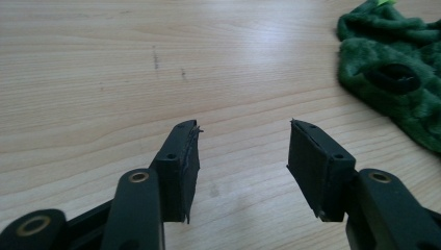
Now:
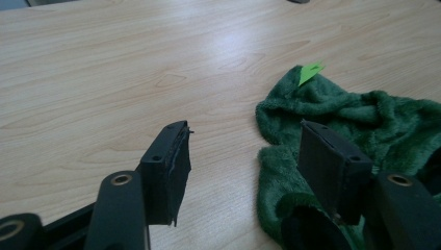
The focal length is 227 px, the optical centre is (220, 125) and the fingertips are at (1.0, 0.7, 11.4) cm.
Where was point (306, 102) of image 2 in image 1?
[381, 18]
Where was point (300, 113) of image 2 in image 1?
[375, 25]
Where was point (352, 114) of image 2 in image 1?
[418, 33]
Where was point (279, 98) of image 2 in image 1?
[359, 12]
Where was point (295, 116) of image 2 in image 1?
[370, 30]
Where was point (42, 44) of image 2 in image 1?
out of view
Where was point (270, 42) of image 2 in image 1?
out of view
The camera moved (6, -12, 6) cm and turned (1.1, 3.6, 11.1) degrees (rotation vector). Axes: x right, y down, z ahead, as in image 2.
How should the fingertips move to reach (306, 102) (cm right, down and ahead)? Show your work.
Match in image 1: (381, 18)
Lens distortion: small
Corrected for the turn = (381, 18) rotated by (-1.1, -3.6, -11.1) degrees = (337, 1)
Parallax in y = 1 - 102 = -101 px
Pixels from centre = 1 - 125 = -124 px
Depth = (focal length · move down - pixels from centre · move ahead) / parallax = (227 · (-12) - (-124) · 6) / (-101) = (-2724 - (-744)) / (-101) = -1980 / (-101) = 19.6 cm
Right of the camera = (x - centre x) · depth / focal length = (306 - 220) · 19.6 / 227 = 7.4 cm
Down from the camera = (y - centre y) · depth / focal length = (102 - 125) · 19.6 / 227 = -2.0 cm
Offset = (right, down, depth) - fingertips = (7.4, -2.0, 19.6) - (1.0, 0.7, 11.4) = (6.4, -2.7, 8.2) cm
Between the fingers? no
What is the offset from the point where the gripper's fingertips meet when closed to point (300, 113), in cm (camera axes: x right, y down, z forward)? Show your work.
Match in image 1: (375, 25)
Lens distortion: small
Corrected for the turn = (375, 25) rotated by (-1.1, -3.6, -11.1) degrees = (333, 8)
Parallax in y = 8 - 113 = -105 px
Pixels from centre = 8 - 125 = -117 px
Depth = (focal length · move down - pixels from centre · move ahead) / parallax = (227 · (-12) - (-117) · 6) / (-105) = (-2724 - (-702)) / (-105) = -2022 / (-105) = 19.3 cm
Right of the camera = (x - centre x) · depth / focal length = (300 - 220) · 19.3 / 227 = 6.8 cm
Down from the camera = (y - centre y) · depth / focal length = (113 - 125) · 19.3 / 227 = -1.0 cm
Offset = (right, down, depth) - fingertips = (6.8, -1.0, 19.3) - (1.0, 0.7, 11.4) = (5.8, -1.7, 7.9) cm
Between the fingers? no
